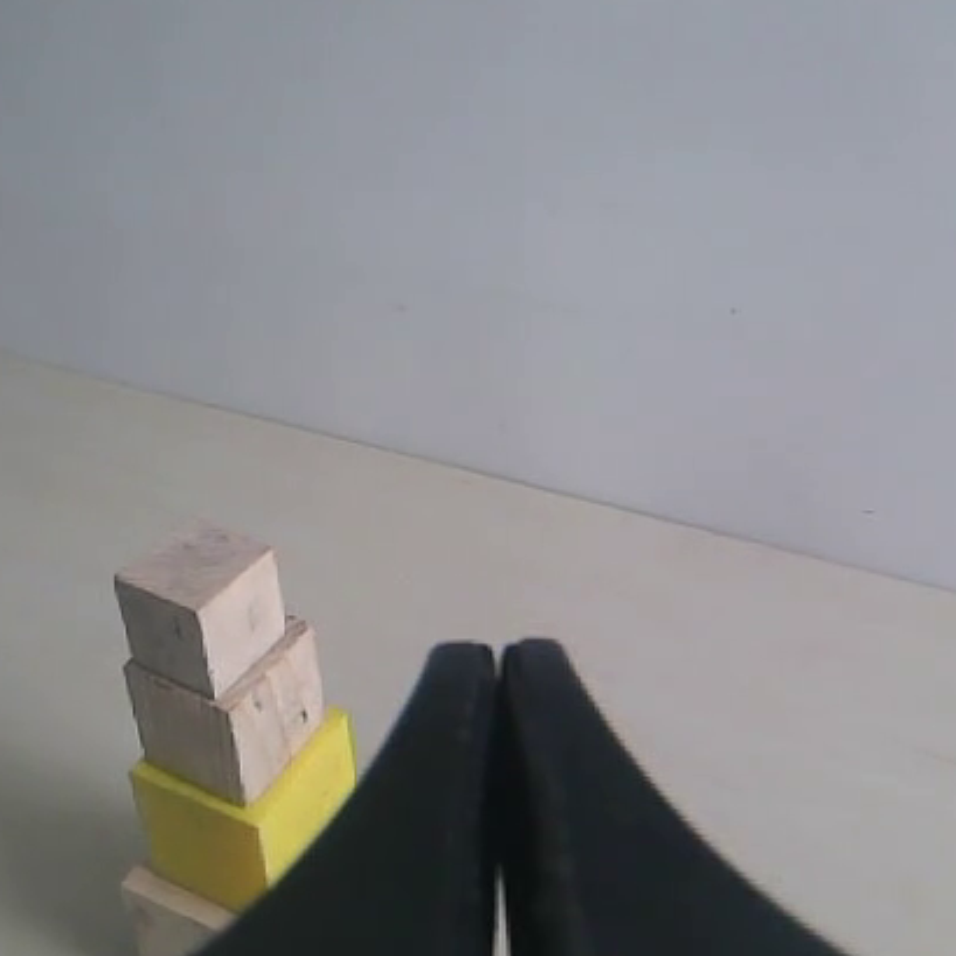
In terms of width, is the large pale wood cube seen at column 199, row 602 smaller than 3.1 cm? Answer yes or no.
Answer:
No.
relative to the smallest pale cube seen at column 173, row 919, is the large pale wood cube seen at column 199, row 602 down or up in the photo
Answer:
up
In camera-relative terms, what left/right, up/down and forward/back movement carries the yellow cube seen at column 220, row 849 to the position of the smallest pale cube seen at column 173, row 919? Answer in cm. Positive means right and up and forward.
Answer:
(-2.4, -3.7, 2.5)
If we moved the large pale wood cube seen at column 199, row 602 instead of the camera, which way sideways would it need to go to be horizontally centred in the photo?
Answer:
right
